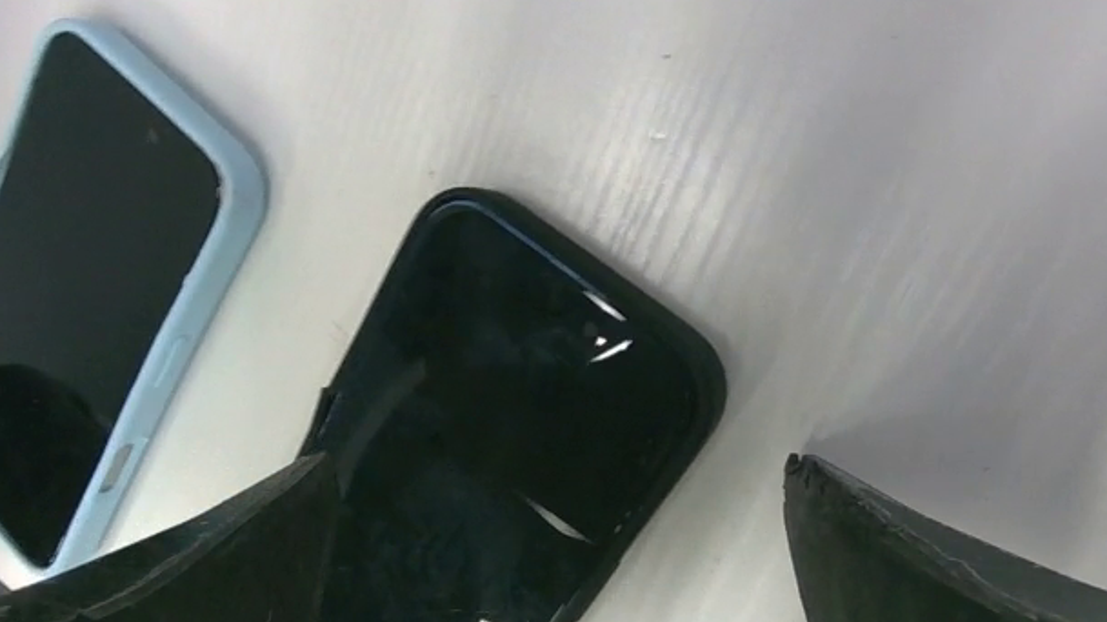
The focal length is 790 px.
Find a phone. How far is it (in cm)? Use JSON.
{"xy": [524, 397], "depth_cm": 16.4}
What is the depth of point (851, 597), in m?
0.114
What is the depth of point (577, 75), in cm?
15.6
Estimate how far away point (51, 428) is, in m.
0.222
